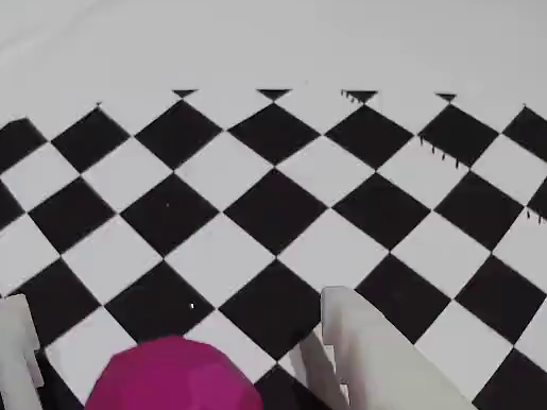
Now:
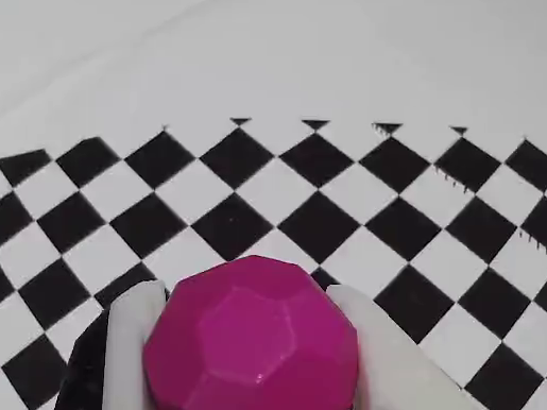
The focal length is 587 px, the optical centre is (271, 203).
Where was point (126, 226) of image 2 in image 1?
[47, 216]
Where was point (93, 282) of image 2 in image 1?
[5, 281]
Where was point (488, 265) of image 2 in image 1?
[490, 252]
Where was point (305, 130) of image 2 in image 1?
[261, 100]
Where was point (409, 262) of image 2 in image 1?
[390, 251]
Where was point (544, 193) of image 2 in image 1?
out of view
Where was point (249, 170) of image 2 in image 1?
[192, 147]
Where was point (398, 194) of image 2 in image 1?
[375, 171]
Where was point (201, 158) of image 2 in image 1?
[136, 136]
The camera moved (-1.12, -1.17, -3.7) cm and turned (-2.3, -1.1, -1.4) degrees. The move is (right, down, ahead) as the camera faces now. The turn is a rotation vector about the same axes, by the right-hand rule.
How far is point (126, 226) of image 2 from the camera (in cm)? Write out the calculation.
In image 1: (47, 216)
Lens distortion: too large to triangulate
Depth ≈ 19.0 cm
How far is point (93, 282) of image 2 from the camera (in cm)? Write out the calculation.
In image 1: (5, 281)
Lens distortion: too large to triangulate
Depth ≈ 17.7 cm
